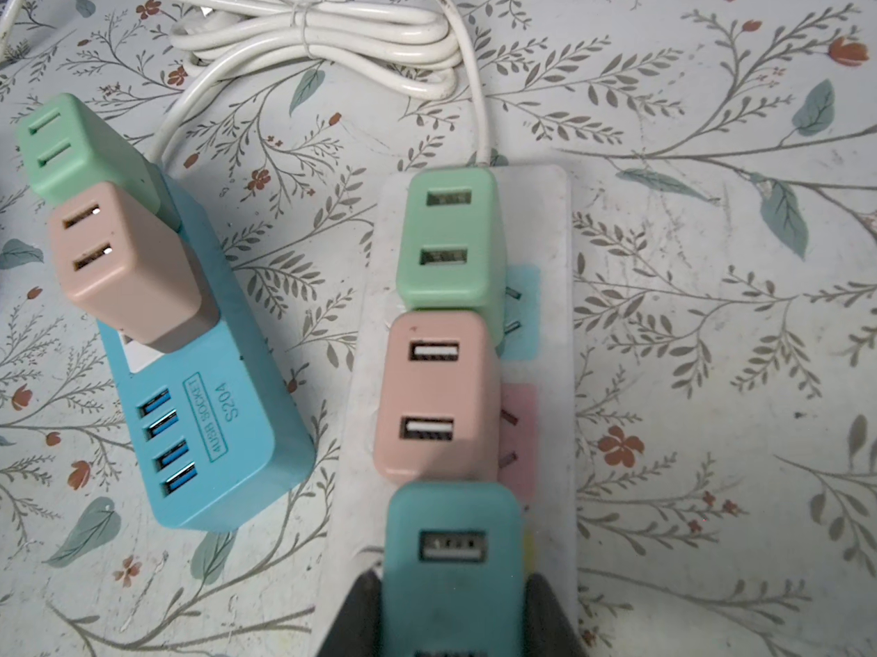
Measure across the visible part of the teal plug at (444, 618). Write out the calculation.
True size ≈ 2.4 cm
Edge pixels: (381, 618), (522, 618)
Size in pixels = 522 − 381 = 141 px
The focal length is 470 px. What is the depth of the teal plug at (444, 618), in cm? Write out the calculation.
Distance from the camera = focal length × true size ÷ size in pixels = 470 × 2.4 ÷ 141 = 8.0 cm
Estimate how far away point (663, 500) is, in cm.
16.3
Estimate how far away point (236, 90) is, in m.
0.275
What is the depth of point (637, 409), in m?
0.175
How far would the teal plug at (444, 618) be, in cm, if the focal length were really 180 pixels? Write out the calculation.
Distance from the camera = focal length × true size ÷ size in pixels = 180 × 2.4 ÷ 141 = 3.1 cm
